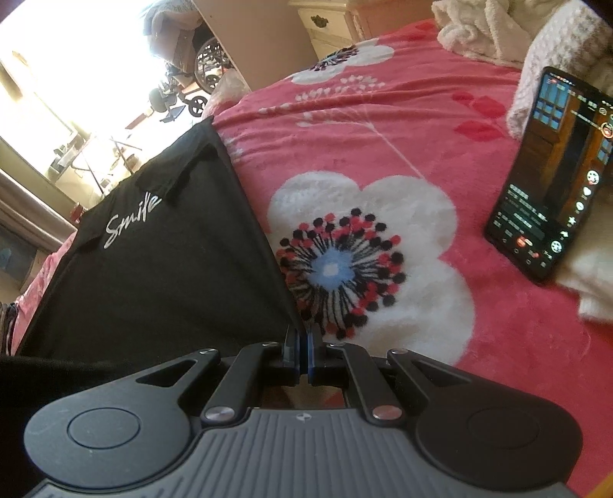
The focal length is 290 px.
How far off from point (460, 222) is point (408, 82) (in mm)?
245

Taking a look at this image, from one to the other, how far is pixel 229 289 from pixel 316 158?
181 millimetres

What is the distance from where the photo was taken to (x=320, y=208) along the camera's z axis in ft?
0.949

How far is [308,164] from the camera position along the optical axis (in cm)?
32.5

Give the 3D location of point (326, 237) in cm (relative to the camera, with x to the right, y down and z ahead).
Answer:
(2.1, -2.5, 27.4)

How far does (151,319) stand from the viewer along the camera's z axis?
0.312 metres

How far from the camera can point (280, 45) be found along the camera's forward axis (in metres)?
1.098

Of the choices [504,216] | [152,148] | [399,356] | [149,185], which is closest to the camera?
[399,356]

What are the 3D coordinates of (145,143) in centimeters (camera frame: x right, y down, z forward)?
(-137.0, -103.2, 203.9)

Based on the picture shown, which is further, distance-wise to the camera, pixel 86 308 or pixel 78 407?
pixel 86 308

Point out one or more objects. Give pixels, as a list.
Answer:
- lit screen (556, 172)

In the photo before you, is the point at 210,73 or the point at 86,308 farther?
the point at 210,73

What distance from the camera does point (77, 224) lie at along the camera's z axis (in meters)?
0.816

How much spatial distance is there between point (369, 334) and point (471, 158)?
20.6cm

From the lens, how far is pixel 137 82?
7.133 ft

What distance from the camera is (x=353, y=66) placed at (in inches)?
15.97

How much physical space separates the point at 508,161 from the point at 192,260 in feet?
1.227

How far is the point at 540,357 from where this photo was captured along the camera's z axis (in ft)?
0.481
